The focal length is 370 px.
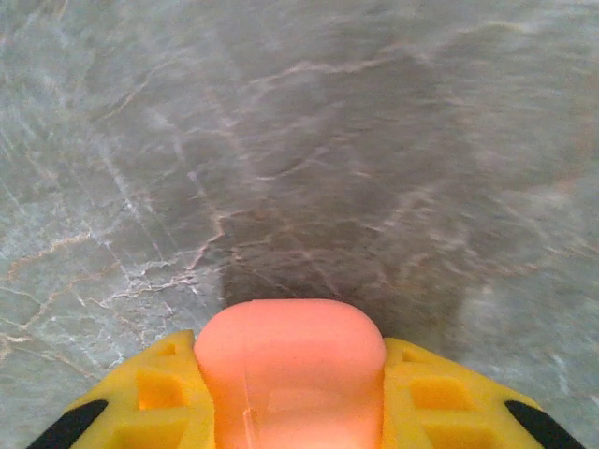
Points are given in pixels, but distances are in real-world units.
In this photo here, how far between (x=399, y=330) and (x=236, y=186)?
0.055m

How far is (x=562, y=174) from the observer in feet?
0.235

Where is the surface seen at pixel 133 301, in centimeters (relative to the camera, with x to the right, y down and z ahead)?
(-5.2, 2.5, 11.1)

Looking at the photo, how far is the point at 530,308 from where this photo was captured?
8.4 centimetres

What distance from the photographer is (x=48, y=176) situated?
0.100m

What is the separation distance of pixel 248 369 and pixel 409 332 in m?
0.043

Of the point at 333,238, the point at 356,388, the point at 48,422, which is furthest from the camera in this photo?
the point at 48,422

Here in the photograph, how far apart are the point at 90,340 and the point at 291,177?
95mm

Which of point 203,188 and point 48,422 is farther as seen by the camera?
point 48,422

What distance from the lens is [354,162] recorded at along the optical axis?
0.080m

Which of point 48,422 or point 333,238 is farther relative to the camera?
point 48,422

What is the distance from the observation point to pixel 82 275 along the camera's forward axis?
0.112m

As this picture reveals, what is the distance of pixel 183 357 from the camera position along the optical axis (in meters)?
0.077

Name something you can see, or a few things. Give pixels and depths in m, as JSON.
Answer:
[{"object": "coral case", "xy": [291, 375], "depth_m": 0.074}]

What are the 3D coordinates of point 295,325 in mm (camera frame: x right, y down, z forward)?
(-2, 22, 76)

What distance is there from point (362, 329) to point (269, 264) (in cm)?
3.1

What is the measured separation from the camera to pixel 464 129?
7.2 centimetres

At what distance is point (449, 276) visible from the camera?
3.36 inches
